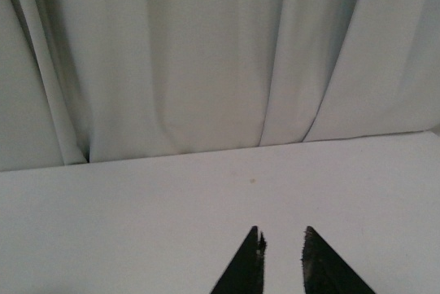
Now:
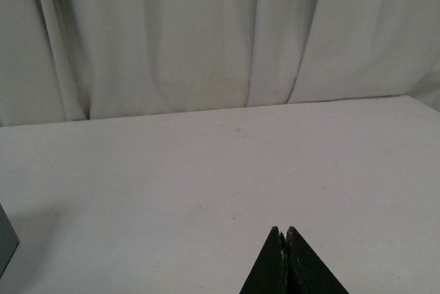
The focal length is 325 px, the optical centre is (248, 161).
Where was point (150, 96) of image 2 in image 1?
[155, 138]
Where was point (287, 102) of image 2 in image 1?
[303, 140]
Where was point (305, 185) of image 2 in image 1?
hidden
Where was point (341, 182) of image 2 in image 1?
[370, 260]
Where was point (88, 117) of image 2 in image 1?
[87, 160]
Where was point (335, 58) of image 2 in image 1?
[358, 99]
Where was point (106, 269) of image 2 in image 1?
out of view
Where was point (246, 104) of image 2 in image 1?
[259, 144]
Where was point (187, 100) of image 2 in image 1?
[195, 141]
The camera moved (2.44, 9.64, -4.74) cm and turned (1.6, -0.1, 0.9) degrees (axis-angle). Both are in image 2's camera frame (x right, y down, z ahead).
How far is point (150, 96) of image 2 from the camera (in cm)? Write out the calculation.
Same point in image 1: (155, 138)
Lens distortion: small
Corrected for the turn = (155, 138) rotated by (-1.6, 0.1, -0.9) degrees = (155, 149)
Parallax in y = 149 − 96 = 53 px
Pixels from centre = 149 − 161 = -12 px
Depth = (focal length × move down − pixels from centre × move ahead) ÷ parallax = (325 × 9.64 − (-12) × (-4.74)) ÷ 53 = (3133 − 56.88) ÷ 53 = 3076.12 ÷ 53 = 58.0 cm
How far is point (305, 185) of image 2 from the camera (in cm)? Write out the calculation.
Same point in image 1: hidden, so can't triangulate
Depth by eye ≈ 41.4 cm
